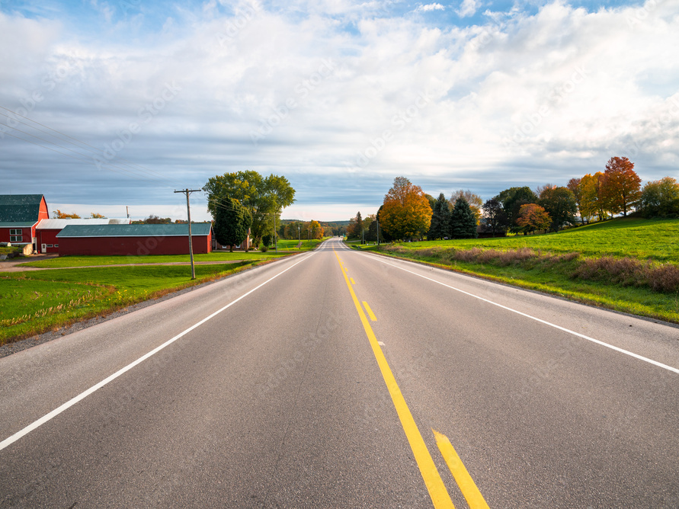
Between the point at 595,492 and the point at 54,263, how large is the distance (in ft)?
159

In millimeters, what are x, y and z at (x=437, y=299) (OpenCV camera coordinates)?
(3265, 1487, 11190)

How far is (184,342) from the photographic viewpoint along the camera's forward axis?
6.63 metres

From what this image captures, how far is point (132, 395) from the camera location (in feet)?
13.9

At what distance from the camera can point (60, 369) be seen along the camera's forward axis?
17.1 feet

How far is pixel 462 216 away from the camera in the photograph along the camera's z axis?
71967 millimetres

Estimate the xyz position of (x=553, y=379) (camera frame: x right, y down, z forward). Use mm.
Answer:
(2905, 1693, 4578)

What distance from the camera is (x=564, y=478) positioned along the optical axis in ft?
8.60

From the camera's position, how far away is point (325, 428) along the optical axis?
3385 mm

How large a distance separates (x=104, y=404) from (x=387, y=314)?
21.0 feet

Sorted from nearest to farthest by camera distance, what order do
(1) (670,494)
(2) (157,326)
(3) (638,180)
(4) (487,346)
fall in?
(1) (670,494) → (4) (487,346) → (2) (157,326) → (3) (638,180)

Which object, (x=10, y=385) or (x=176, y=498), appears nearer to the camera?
(x=176, y=498)

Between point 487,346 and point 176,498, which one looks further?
point 487,346

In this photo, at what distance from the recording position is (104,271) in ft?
97.1

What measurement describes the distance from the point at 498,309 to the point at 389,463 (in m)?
7.69

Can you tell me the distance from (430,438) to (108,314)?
10.6 meters

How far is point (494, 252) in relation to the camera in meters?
25.4

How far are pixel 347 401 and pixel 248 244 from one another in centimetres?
7781

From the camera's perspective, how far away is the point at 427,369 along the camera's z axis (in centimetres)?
496

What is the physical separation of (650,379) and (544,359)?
1.24 metres

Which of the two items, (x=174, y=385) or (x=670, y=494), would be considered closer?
(x=670, y=494)

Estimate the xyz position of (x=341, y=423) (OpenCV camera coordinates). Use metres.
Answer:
(0.02, 1.75, 3.48)

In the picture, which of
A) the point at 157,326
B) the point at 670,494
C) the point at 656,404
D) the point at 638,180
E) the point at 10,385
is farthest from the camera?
the point at 638,180
